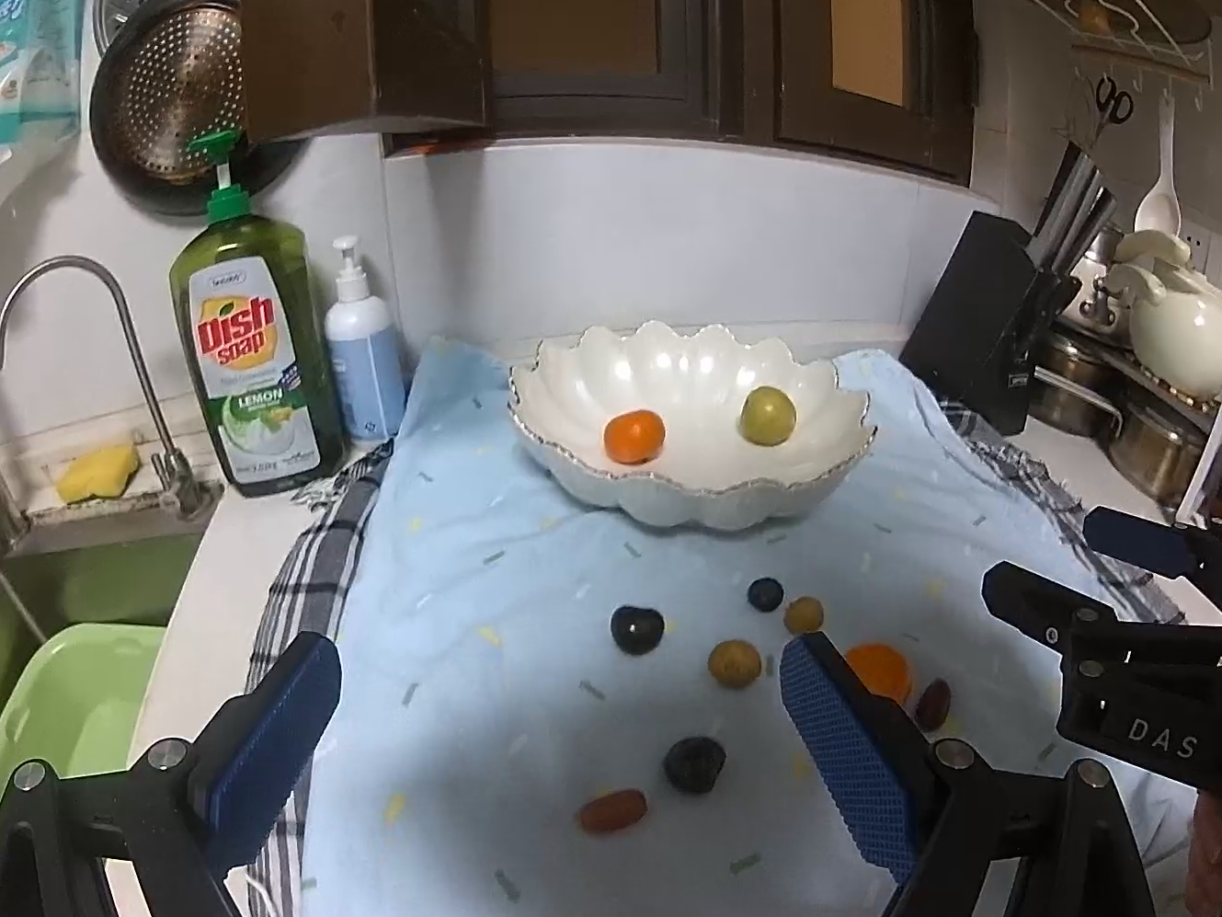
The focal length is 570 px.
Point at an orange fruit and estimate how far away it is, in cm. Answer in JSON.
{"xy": [636, 436], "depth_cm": 42.2}
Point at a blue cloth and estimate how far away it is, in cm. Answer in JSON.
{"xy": [462, 913], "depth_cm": 17.7}
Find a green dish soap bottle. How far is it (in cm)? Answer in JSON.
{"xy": [243, 291], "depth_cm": 34.4}
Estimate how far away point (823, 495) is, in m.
0.346
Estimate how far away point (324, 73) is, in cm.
16.0
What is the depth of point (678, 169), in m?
0.470
